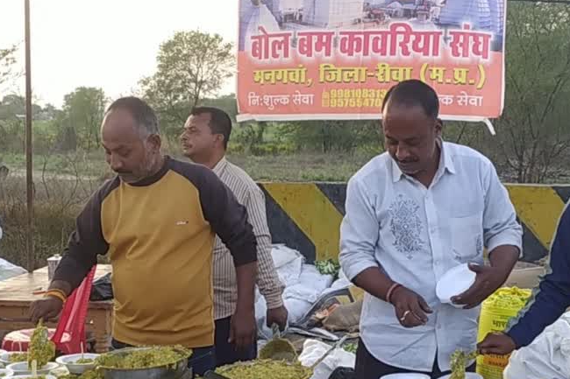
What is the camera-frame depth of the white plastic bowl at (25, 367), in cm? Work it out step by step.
Edge pixels: (5, 368), (63, 366)
Physical size parallel to the image plane ~ 20.9 cm
Apparent size = sqrt((63 - 5)**2 + (368 - 366)**2) = 58 px
Focal length ~ 850 px
Depth = focal length * physical size / apparent size = 850 * 20.9 / 58 = 306.3 cm
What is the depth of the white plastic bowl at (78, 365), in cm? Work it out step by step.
Edge pixels: (56, 360), (99, 356)
Physical size parallel to the image plane ~ 15.8 cm
Apparent size = sqrt((99 - 56)**2 + (360 - 356)**2) = 43 px
Depth = focal length * physical size / apparent size = 850 * 15.8 / 43 = 312.3 cm
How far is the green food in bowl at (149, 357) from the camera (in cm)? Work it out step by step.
Edge pixels: (96, 360), (190, 355)
Physical size parallel to the image plane ~ 31.4 cm
Apparent size = sqrt((190 - 96)**2 + (360 - 355)**2) = 94 px
Depth = focal length * physical size / apparent size = 850 * 31.4 / 94 = 283.9 cm
